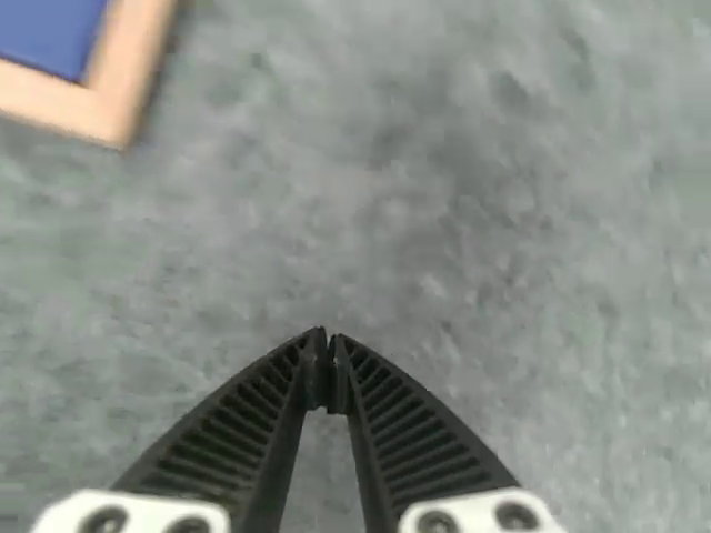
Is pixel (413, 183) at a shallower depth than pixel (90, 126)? no
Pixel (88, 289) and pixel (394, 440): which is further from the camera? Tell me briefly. The more distant is pixel (88, 289).
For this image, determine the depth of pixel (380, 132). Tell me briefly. Maybe 14 centimeters.
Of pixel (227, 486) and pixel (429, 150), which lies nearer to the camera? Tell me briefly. Pixel (227, 486) is nearer.
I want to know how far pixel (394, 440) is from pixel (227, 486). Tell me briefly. Approximately 3 centimeters.
